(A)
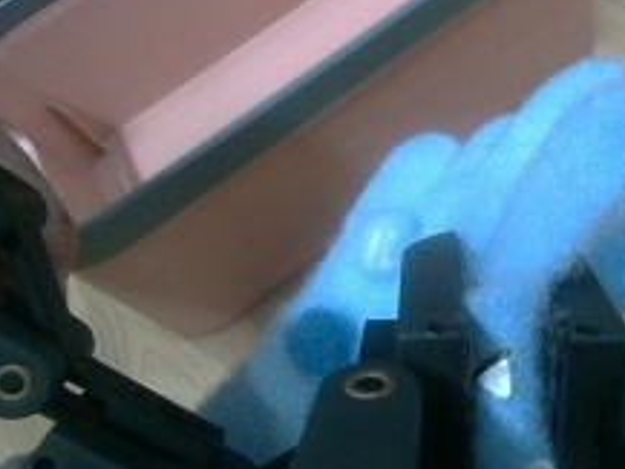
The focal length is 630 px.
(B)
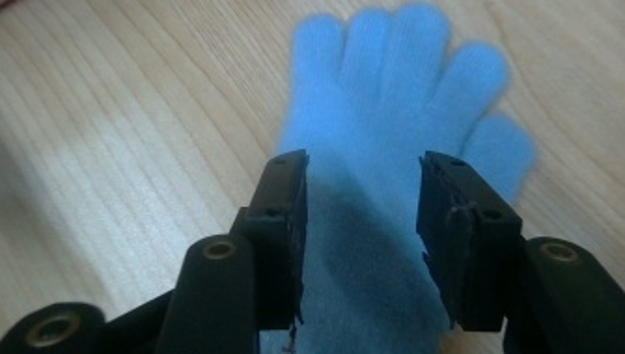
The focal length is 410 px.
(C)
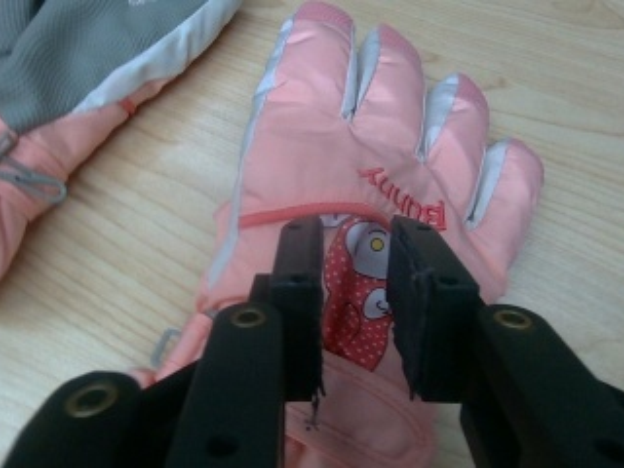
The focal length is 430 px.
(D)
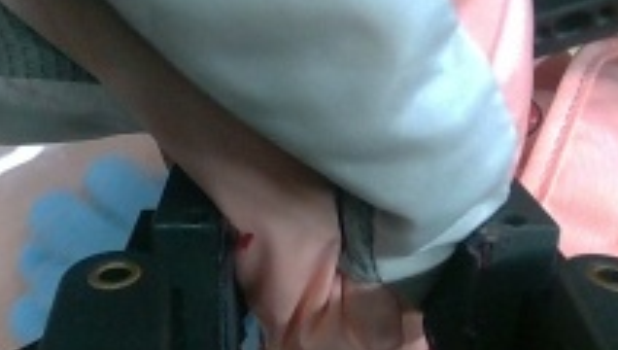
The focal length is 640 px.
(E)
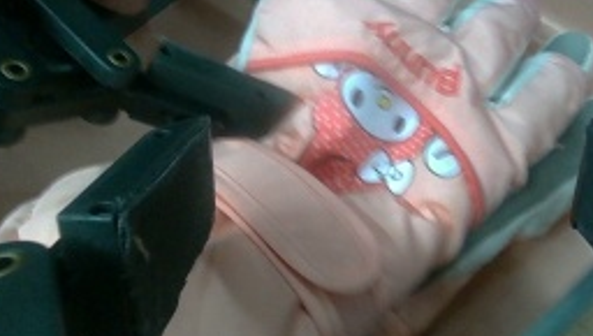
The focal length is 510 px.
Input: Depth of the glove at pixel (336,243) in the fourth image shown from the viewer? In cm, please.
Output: 9 cm
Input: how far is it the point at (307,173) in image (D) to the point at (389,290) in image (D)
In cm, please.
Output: 2 cm
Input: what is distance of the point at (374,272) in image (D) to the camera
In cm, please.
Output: 9 cm
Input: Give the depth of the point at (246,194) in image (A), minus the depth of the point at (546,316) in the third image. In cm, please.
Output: 8 cm
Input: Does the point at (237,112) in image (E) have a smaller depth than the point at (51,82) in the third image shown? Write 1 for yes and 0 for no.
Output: 1
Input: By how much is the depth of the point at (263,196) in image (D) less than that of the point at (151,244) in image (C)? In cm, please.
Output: 8 cm
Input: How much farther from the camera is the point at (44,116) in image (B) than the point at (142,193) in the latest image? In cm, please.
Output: 8 cm
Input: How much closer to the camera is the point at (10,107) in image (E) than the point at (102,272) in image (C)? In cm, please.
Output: 5 cm
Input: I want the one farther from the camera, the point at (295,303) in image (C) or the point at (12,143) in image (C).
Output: The point at (12,143) in image (C)
